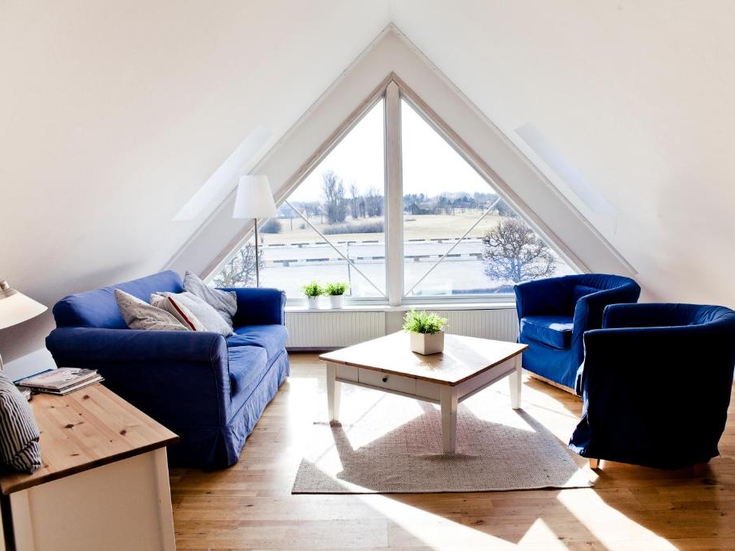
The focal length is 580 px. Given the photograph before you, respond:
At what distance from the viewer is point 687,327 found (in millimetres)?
2679

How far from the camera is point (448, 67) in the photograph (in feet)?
15.7

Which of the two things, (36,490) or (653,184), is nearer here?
(36,490)

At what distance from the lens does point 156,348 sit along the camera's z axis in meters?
2.92

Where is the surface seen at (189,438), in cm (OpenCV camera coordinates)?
(-92, 85, 304)

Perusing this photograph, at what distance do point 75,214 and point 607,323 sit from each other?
2928 millimetres

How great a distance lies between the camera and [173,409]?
300 centimetres

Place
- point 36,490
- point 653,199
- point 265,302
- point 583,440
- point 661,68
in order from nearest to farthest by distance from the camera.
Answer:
point 36,490
point 661,68
point 583,440
point 653,199
point 265,302

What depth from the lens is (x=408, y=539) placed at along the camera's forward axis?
2420 millimetres

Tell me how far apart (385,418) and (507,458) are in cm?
89

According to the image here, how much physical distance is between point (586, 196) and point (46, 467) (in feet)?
14.1

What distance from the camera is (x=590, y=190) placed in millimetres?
4798

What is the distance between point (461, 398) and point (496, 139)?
279cm

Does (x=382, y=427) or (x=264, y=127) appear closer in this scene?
(x=382, y=427)

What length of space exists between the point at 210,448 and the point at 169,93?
179 centimetres

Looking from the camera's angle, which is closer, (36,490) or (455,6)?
(36,490)

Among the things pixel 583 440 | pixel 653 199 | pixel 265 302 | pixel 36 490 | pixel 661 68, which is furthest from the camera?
pixel 265 302

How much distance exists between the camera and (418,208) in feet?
17.6

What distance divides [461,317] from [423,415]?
162 cm

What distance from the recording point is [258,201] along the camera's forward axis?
4599 mm

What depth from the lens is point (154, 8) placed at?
215 cm

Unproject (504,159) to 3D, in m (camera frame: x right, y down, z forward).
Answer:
(1.22, -1.03, 5.13)

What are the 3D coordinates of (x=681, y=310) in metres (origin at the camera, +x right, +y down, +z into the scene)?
(1.73, 0.19, 3.17)
